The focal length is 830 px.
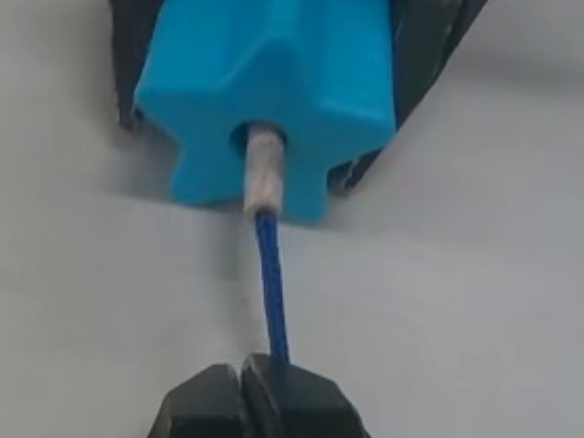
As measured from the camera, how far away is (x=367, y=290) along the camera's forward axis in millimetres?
121

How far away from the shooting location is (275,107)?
0.106m

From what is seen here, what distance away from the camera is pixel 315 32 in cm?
11.0

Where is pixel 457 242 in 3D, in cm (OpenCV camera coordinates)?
(2.5, 0.4, 13.1)

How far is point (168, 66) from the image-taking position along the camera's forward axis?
0.107m

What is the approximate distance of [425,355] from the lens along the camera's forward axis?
11.5 cm

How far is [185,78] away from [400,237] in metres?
0.043

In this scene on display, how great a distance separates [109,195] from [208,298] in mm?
23

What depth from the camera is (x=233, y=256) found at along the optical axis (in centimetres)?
11.8

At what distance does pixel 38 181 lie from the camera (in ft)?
0.396

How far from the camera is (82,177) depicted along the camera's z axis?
123 mm

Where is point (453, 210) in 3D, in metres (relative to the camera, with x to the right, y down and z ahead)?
(0.025, -0.001, 0.135)
